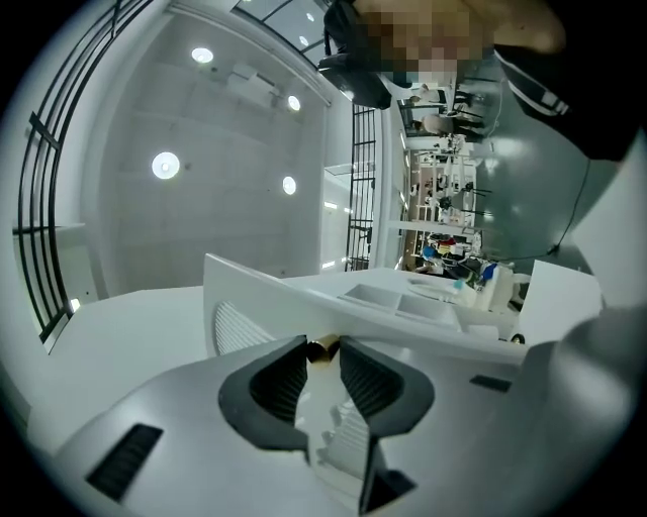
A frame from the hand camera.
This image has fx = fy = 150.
| the small brass knob at (325, 349) depth from viewpoint (m) | 0.11 |
| farther from lens, pixel (346, 174) or pixel (240, 241) | pixel (346, 174) |
| depth reading for pixel (239, 165) (m) | 3.92 |
| pixel (349, 130) depth value (m) | 4.76 |
| estimated depth of pixel (290, 188) (m) | 4.99 |
| Distance (the small brass knob at (325, 349), pixel (240, 241)) (m) | 5.18 |
